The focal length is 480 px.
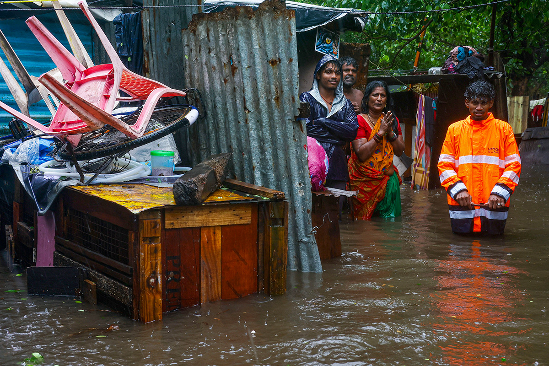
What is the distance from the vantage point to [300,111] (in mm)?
3830

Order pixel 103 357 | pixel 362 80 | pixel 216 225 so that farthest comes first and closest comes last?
1. pixel 362 80
2. pixel 216 225
3. pixel 103 357

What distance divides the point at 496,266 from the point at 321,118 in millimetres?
2262

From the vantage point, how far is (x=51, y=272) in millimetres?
3424

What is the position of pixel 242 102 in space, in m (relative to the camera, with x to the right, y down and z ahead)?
(-0.27, -0.67, 4.00)

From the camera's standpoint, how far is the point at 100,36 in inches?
141

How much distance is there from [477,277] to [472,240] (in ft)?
5.33

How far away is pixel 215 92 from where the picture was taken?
4.21 m

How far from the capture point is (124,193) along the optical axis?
10.8 ft

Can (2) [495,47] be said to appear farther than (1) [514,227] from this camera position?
Yes

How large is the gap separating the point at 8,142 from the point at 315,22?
170 inches

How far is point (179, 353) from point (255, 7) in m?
5.38

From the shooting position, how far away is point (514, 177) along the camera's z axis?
5168mm

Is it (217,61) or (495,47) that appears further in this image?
(495,47)

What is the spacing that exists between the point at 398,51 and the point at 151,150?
1030 cm

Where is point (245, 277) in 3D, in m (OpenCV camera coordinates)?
(-0.20, 0.65, 3.30)

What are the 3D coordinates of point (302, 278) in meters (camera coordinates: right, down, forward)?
(0.22, 0.75, 3.76)

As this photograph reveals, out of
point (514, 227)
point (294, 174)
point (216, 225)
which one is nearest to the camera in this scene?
point (216, 225)

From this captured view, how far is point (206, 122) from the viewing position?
14.4 ft

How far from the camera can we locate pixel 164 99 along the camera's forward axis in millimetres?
4617

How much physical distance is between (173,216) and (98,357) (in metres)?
0.91

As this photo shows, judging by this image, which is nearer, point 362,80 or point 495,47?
point 362,80

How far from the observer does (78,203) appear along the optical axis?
347cm
